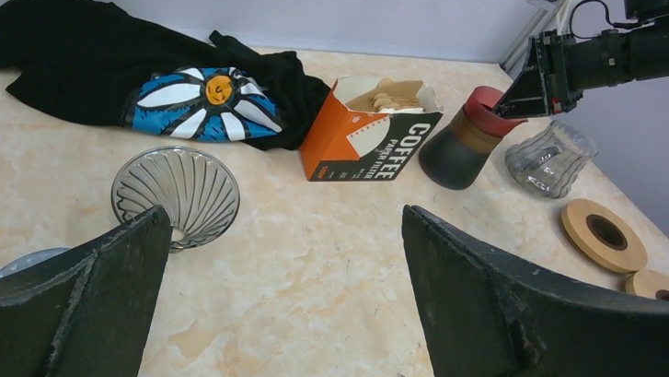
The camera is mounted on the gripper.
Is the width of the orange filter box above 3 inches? yes
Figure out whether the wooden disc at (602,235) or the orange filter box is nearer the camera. the orange filter box
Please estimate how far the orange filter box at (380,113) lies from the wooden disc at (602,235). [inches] 17.2 inches
